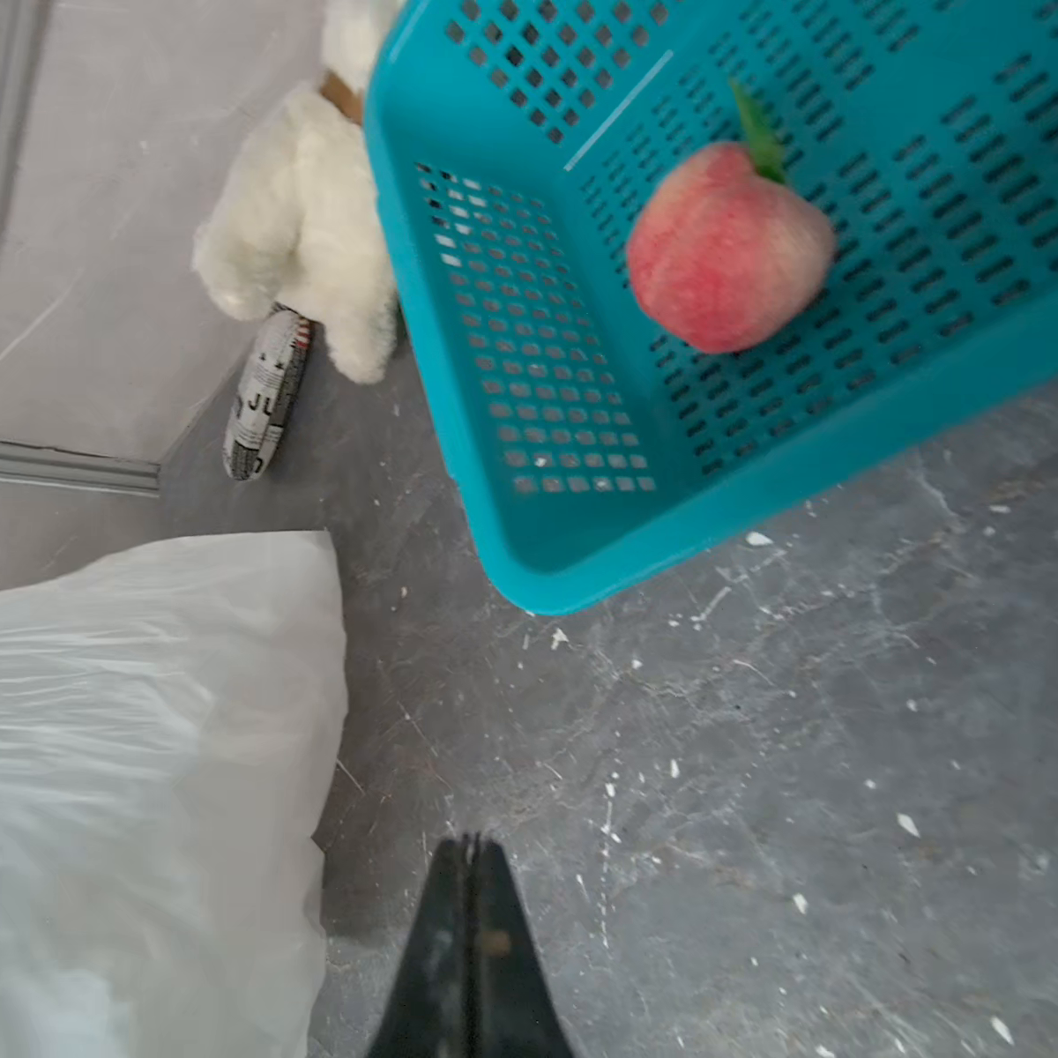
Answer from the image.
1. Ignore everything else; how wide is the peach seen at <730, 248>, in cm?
6.4 centimetres, roughly.
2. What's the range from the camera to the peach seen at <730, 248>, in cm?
The peach seen at <730, 248> sits about 19.7 centimetres away.
